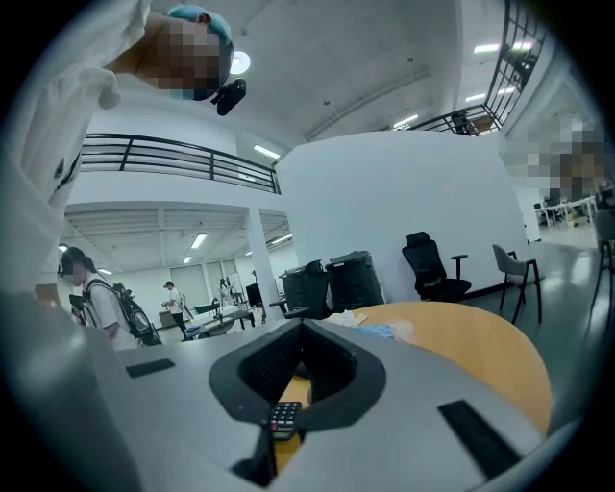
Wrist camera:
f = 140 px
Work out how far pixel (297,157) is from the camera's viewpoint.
9.1 ft
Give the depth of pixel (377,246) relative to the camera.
6.7 ft
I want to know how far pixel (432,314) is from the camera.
1.6 ft
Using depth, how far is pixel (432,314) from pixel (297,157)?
10.8 ft
